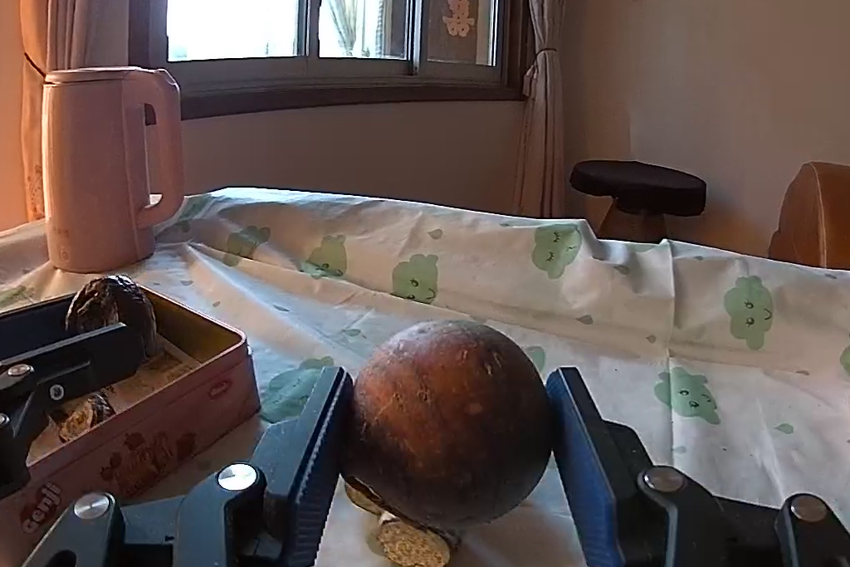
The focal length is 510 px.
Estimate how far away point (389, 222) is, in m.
0.480
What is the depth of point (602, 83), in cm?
242.3
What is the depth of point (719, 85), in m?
2.054
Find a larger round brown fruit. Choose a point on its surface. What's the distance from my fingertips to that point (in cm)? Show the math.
Where the fingertips would meet: at (449, 387), depth ≈ 12.9 cm
Larger round brown fruit: at (446, 441), depth ≈ 9.2 cm
Ahead = object depth − fingertip depth = 9.2 − 12.9 = -3.7 cm
Right of the fingertips ≈ -0.1 cm
Down from the fingertips ≈ 0.0 cm
Straight-line distance = √(ahead² + right² + down²) = √((-3.7)² + (-0.1)² + 0.0²) = 3.7 cm
